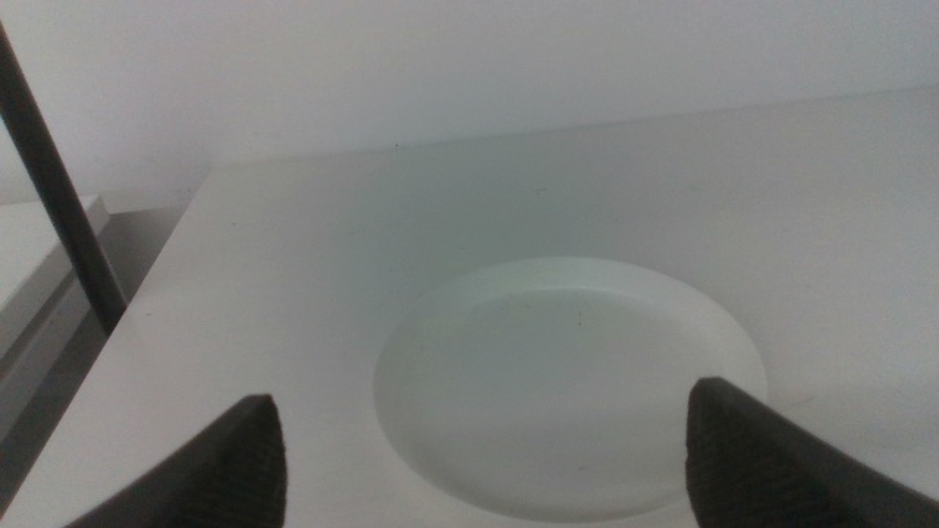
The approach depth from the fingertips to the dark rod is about 268 millimeters.
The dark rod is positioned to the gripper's left.
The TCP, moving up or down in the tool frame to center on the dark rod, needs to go 6 millimeters up.
